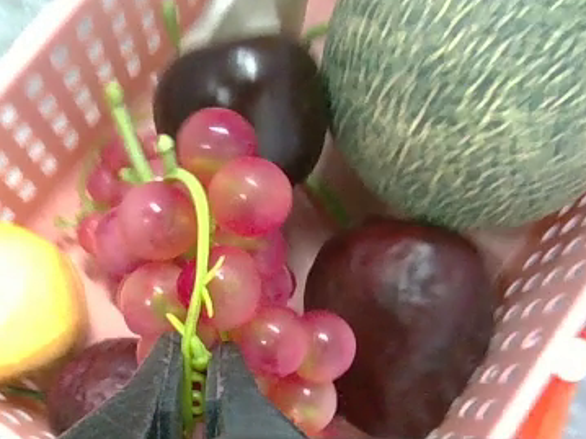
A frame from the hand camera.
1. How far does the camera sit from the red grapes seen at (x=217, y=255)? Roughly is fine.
The depth is 14 centimetres.
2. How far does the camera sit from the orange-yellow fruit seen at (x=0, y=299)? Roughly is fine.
The depth is 22 centimetres.
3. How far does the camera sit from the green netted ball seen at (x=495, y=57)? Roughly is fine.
The depth is 20 centimetres.
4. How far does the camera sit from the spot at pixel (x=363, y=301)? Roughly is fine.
The depth is 23 centimetres.
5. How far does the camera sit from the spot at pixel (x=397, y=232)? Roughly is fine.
The depth is 24 centimetres.
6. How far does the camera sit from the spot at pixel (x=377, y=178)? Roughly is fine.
The depth is 24 centimetres.
